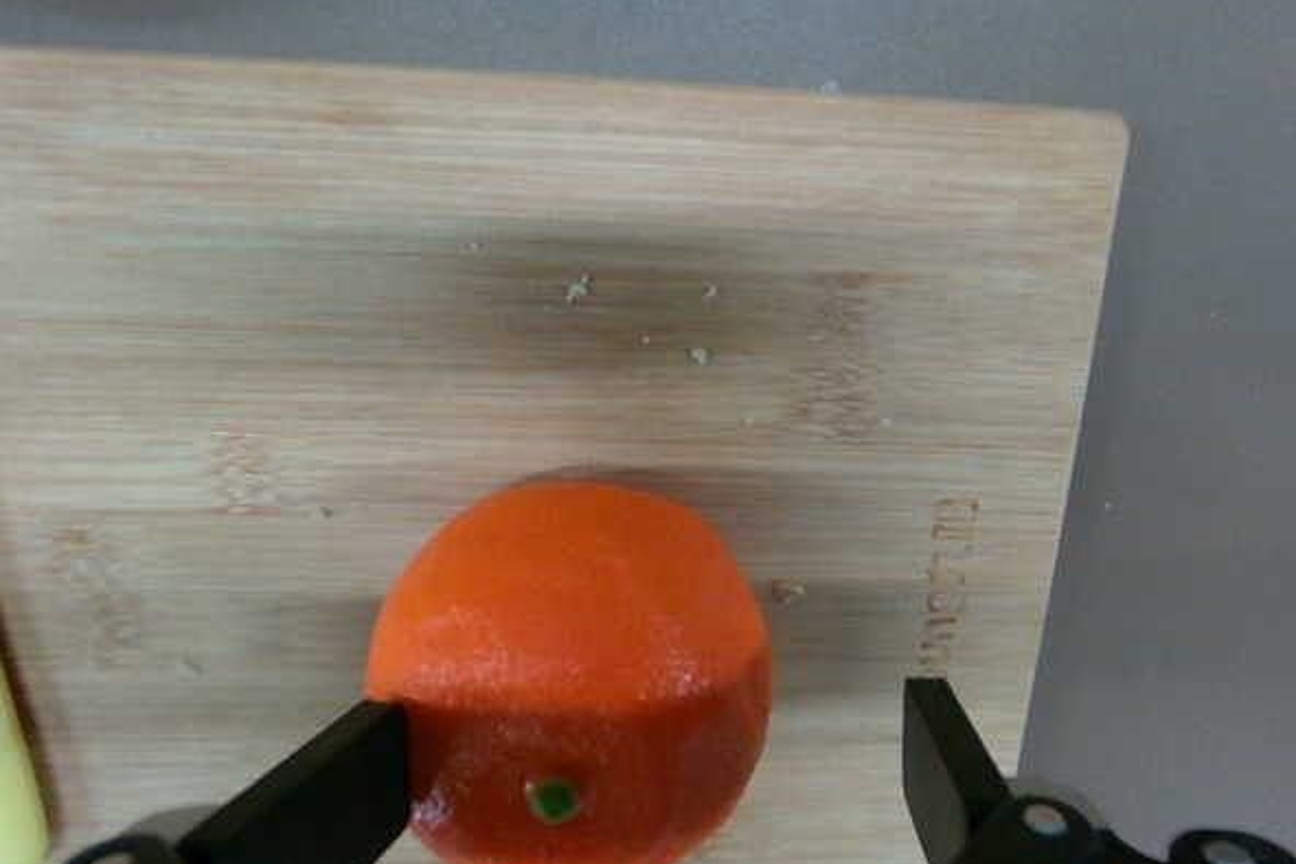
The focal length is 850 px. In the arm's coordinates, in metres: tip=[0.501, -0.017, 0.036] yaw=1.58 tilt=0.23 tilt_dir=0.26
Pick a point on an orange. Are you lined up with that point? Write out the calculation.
Orange: pixel (573, 641)
Spot straight below the gripper: (655, 697)
Gap right in the image ≈ -0.012 m
Gap up in the image ≈ 0.027 m
Image right, in the arm's axes = (cos(yaw), sin(yaw)) = (cos(1.58), sin(1.58)) = (-0.009, 1.000)
Image up, in the arm's axes = (-sin(yaw), cos(yaw)) = (-1.000, -0.009)
Move = gap right × image right + gap up × image up = -0.012 × (-0.009, 1.000) + 0.027 × (-1.000, -0.009) = (-0.027, -0.012) m
New position = tip + move = (0.501, -0.017) + (-0.027, -0.012) = (0.474, -0.029) m
Length of the move = √((-0.027)² + (-0.012)²) = 0.030 m
Lined up (within 0.02 m)? 0.030 ≥ 0.02, so no
